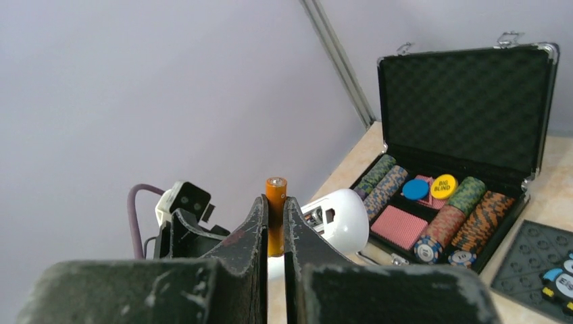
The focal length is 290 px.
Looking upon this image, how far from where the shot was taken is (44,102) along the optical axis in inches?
18.46

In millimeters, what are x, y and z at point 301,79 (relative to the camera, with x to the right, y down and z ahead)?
(39, -216, 752)

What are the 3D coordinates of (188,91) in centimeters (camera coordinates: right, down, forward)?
(-20.1, -14.8, 59.6)

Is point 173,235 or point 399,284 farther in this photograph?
point 173,235

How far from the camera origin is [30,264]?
49.8cm

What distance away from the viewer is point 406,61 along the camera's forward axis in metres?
0.568

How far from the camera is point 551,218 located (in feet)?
1.445

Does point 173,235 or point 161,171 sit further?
point 161,171

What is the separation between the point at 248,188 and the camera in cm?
72.1

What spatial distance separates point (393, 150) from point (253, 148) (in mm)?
328

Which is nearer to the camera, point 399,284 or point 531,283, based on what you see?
point 399,284

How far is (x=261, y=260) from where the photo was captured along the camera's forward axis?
74mm

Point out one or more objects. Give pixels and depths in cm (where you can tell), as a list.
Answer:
- orange-copper battery [276, 209]
- dark tile [540, 260]: 40.6 cm

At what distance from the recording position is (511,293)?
1.300 feet

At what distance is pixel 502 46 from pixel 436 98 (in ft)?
0.462

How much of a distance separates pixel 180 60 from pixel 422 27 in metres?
0.489

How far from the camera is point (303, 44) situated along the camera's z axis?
2.412 feet

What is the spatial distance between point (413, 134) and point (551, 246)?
0.300m
